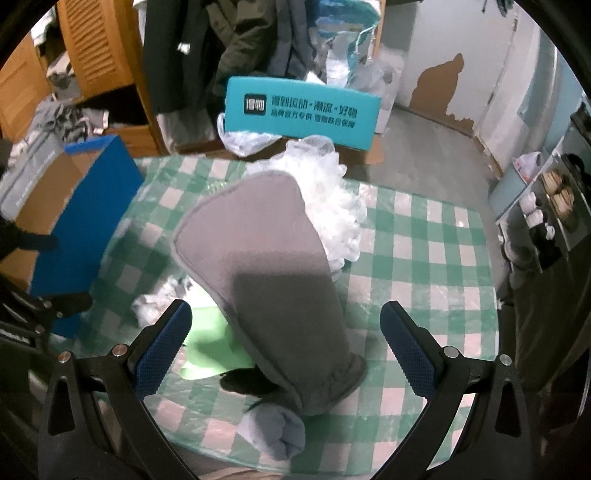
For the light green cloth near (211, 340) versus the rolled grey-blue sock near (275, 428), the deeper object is the light green cloth.
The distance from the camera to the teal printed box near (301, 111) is 43.7 cm.
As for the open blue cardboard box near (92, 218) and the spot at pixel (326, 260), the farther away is the open blue cardboard box near (92, 218).
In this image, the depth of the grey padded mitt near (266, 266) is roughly 15.6 cm.
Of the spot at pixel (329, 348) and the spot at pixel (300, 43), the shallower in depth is the spot at pixel (329, 348).
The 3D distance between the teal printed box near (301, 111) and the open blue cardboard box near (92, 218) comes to 44.3 cm.
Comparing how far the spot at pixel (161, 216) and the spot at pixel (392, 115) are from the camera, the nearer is the spot at pixel (161, 216).
